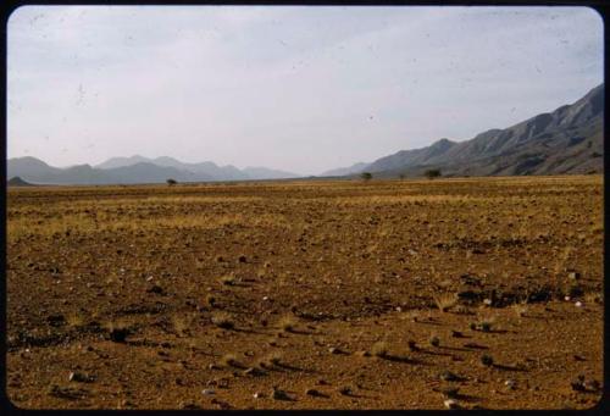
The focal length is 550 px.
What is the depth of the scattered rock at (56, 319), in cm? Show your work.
Endpoints: (46, 320), (65, 320)
Physical size ≈ 24.8 cm
Apparent size = 65 - 46 = 19 px
Depth = focal length × physical size / apparent size = 550 × 24.8 / 19 = 717.9 cm
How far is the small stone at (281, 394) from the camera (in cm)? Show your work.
Endpoints: (271, 391), (290, 399)
Physical size ≈ 18.4 cm
Apparent size = √((290 - 271)² + (399 - 391)²) = 21 px
Depth = focal length × physical size / apparent size = 550 × 18.4 / 21 = 481.9 cm
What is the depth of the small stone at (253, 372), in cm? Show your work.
Endpoints: (243, 371), (264, 372)
Physical size ≈ 20.3 cm
Apparent size = √((264 - 243)² + (372 - 371)²) = 21 px
Depth = focal length × physical size / apparent size = 550 × 20.3 / 21 = 531.7 cm
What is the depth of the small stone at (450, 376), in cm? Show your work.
Endpoints: (439, 375), (459, 377)
Physical size ≈ 19.2 cm
Apparent size = √((459 - 439)² + (377 - 375)²) = 20 px
Depth = focal length × physical size / apparent size = 550 × 19.2 / 20 = 528.0 cm
